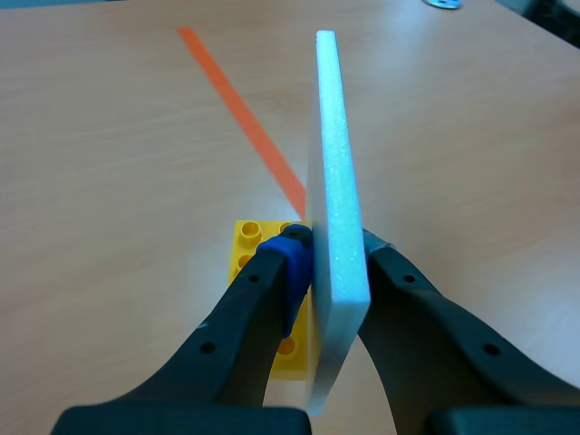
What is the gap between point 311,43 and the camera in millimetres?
479

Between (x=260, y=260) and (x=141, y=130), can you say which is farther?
(x=141, y=130)

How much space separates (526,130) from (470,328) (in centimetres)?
44.7

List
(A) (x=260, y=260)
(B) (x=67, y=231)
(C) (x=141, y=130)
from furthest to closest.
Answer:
(C) (x=141, y=130)
(B) (x=67, y=231)
(A) (x=260, y=260)

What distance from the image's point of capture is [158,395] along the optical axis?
5.5 cm

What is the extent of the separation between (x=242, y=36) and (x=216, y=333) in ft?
1.59

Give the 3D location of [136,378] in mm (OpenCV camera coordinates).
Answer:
(-93, 92, 211)

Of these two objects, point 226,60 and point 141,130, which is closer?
point 141,130

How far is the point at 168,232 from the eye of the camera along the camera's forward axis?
27.4 centimetres

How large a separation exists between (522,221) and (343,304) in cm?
33.3

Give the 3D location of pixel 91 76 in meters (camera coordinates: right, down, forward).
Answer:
(-0.216, -0.160, 0.380)

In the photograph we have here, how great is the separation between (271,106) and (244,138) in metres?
0.06

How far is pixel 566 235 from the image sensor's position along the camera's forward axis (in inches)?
12.80

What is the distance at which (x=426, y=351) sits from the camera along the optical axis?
2.93 inches

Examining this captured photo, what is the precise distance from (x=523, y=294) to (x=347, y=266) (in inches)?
10.85

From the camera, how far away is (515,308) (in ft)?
0.89

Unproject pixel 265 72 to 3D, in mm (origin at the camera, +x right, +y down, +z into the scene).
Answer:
(-32, -181, 423)

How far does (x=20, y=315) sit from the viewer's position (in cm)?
22.4

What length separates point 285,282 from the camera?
3.98 inches

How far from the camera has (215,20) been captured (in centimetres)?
48.7

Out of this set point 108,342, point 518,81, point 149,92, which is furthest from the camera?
point 518,81

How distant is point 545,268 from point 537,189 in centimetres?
10.0
